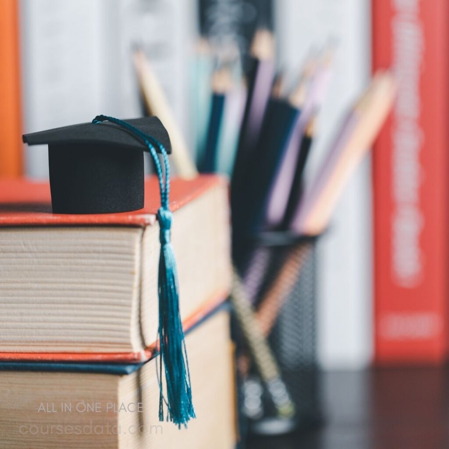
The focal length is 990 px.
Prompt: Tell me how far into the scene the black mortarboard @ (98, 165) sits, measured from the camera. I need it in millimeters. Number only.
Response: 346

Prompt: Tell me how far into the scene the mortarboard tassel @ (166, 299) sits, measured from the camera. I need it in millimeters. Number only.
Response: 347

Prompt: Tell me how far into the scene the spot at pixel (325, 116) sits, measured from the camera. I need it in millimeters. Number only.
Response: 559

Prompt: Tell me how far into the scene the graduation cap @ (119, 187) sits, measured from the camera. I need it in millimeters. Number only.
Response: 348

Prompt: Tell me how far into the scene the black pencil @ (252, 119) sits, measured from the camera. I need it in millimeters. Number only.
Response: 481

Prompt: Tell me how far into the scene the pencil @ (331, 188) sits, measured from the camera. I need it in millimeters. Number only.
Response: 491

